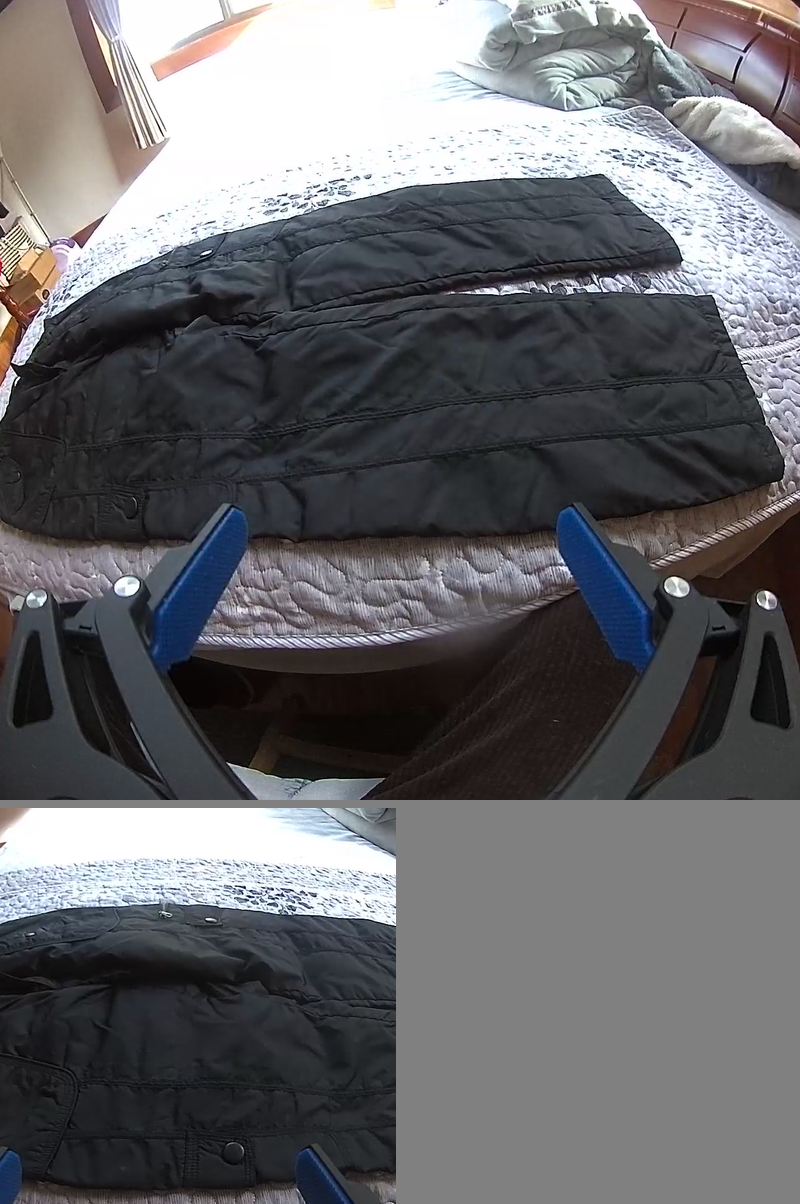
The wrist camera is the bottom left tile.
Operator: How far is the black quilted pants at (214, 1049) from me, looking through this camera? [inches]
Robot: 12.7 inches.
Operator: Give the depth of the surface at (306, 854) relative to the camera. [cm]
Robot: 82.4 centimeters.
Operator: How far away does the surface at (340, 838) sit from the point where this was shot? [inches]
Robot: 38.5 inches.
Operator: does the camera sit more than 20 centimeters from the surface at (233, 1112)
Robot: Yep.
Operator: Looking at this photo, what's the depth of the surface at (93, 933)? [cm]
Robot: 41.1 centimeters.
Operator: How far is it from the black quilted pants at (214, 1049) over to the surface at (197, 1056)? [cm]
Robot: 1.9 centimeters.
